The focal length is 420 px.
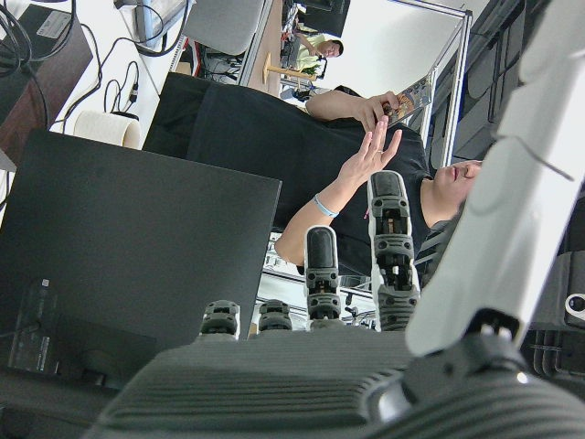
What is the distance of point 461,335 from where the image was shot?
0.08m

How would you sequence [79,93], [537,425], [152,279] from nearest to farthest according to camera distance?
[537,425] → [152,279] → [79,93]

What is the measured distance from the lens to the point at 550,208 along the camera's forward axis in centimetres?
7.6

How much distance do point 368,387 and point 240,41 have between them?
5.411 feet

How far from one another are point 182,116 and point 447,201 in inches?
32.02

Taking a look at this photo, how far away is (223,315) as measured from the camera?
0.666 ft

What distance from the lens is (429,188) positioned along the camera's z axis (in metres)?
1.32

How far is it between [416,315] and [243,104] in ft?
3.88

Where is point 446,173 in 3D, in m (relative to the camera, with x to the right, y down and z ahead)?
(0.460, -0.148, 1.275)

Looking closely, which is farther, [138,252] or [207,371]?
[138,252]

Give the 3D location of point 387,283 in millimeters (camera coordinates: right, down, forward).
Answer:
(41, 27, 188)

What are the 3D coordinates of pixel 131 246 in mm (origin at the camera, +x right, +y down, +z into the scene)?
(-188, 28, 491)

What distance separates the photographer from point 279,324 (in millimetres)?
214

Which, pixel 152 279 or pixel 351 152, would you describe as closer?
pixel 152 279

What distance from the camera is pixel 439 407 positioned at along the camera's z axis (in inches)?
2.57

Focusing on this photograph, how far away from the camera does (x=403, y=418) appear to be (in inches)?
2.60

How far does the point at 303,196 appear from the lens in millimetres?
1223

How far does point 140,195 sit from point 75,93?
1.272ft

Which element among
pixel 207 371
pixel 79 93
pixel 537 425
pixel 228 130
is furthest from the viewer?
pixel 228 130

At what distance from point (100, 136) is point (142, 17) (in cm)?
30.2

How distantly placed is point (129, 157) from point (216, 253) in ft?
0.51

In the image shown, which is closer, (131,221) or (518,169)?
(518,169)

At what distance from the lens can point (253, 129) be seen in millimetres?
1193
